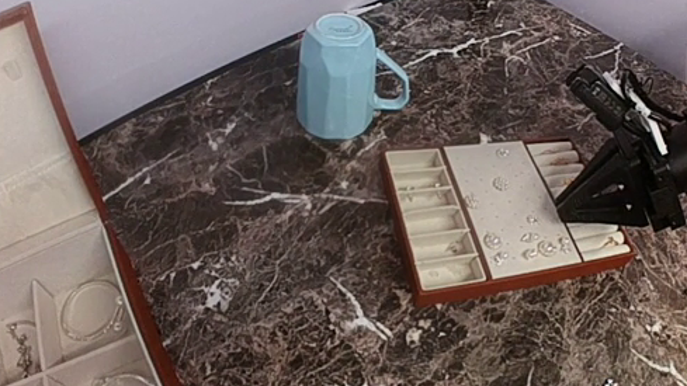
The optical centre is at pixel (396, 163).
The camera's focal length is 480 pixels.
(1) Where is the light-blue mug located with respect to the camera? Answer as x, y, z in centimetres, with axes x right, y down, z forward.
Solution: (-5.5, -5.9, 45.7)
